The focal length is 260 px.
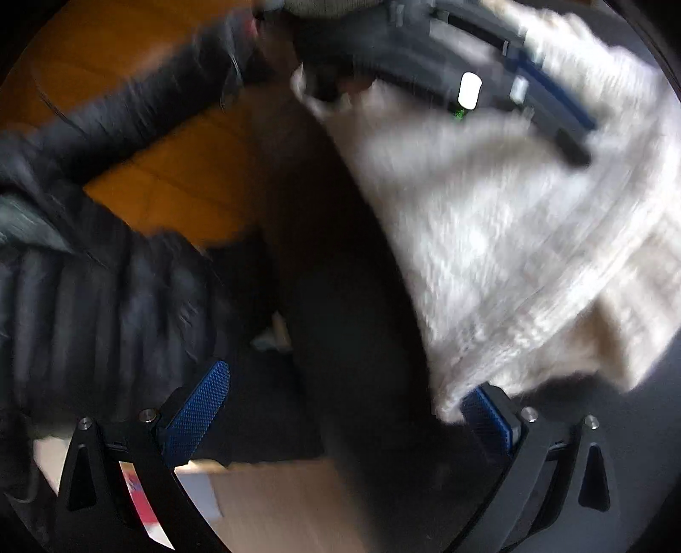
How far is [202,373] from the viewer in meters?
0.092

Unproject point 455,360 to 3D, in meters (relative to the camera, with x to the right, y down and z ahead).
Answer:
(0.053, 0.034, 0.103)

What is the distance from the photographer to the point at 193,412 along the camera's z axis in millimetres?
75

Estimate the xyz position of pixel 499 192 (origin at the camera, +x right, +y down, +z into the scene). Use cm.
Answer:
(7.5, -4.1, 9.8)

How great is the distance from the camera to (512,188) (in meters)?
0.094

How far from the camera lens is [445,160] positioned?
11.0 centimetres

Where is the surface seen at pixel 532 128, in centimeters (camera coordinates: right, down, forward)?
(10.3, -8.1, 8.9)

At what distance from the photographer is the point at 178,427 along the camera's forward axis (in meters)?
0.062

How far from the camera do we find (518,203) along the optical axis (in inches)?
3.68

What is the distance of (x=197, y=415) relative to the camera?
77 mm

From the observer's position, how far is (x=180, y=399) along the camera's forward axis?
0.239 ft

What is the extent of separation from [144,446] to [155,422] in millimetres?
12

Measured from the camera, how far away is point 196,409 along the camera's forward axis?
78 mm
